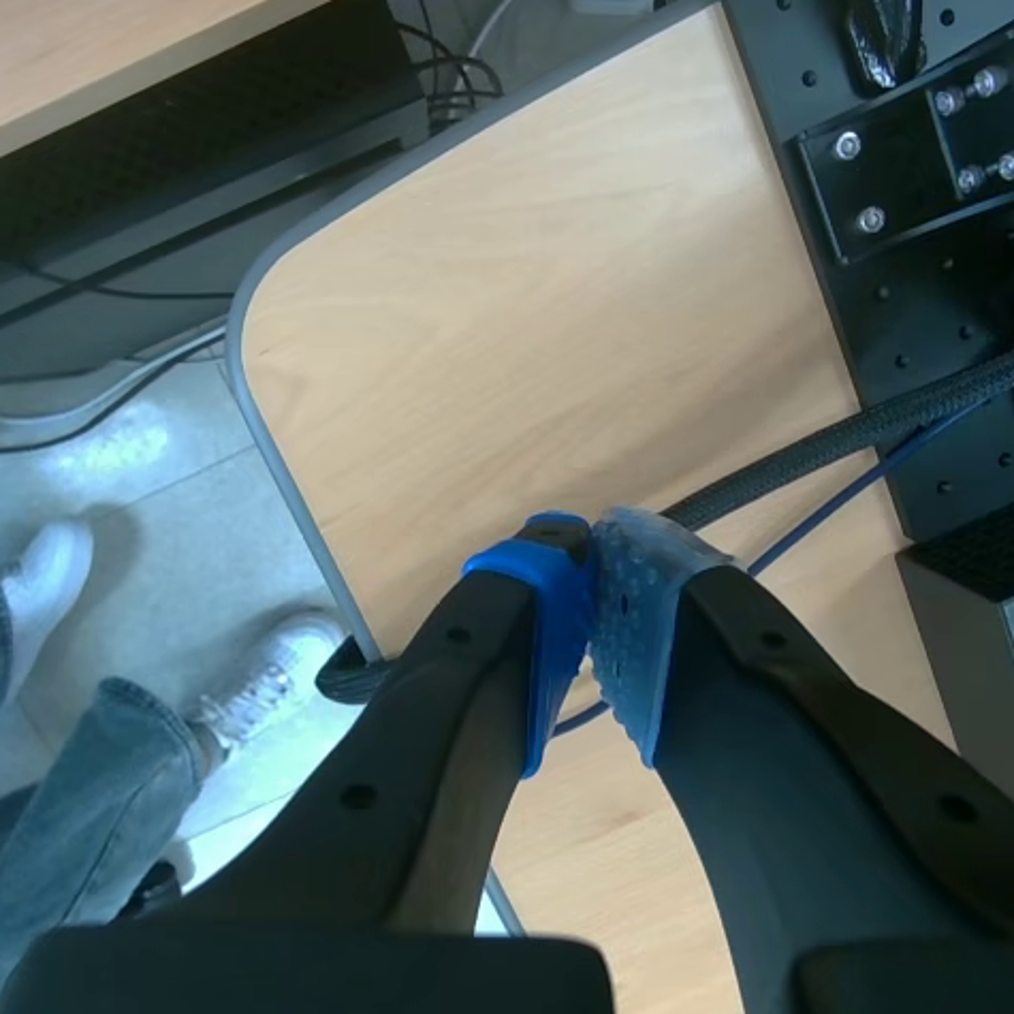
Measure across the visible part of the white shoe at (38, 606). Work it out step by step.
Physical size ≈ 7.3 cm
Edges: (1, 583), (59, 620)
Size in pixels = √((59 − 1)² + (620 − 583)²) = 69 px
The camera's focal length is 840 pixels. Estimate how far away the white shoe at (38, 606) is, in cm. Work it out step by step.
Depth = focal length × physical size / size in pixels = 840 × 7.3 / 69 = 88.9 cm
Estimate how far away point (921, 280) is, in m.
0.349
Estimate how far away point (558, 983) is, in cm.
4.5
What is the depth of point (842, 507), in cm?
37.4
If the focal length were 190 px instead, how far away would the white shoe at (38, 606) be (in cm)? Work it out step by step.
Depth = focal length × physical size / size in pixels = 190 × 7.3 / 69 = 20.1 cm
